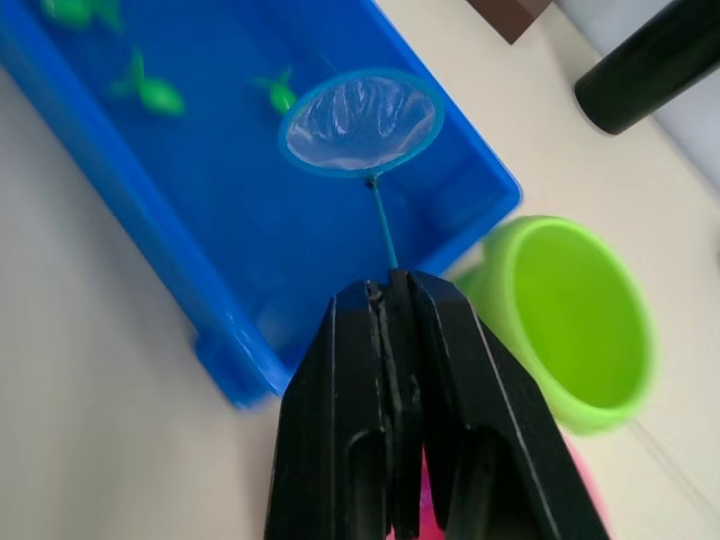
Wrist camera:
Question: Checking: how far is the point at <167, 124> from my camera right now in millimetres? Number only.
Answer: 242

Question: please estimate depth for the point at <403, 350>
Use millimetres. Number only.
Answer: 70

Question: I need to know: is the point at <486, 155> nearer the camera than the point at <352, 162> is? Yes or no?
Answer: No

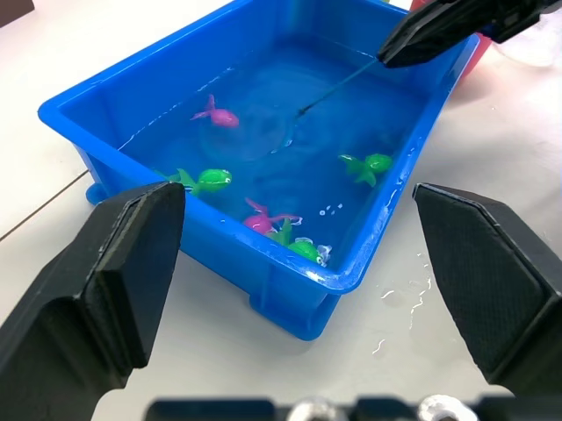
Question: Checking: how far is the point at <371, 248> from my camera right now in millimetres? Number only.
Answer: 168

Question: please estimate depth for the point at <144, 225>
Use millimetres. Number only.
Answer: 67

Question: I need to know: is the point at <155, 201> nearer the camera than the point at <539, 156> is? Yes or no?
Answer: Yes

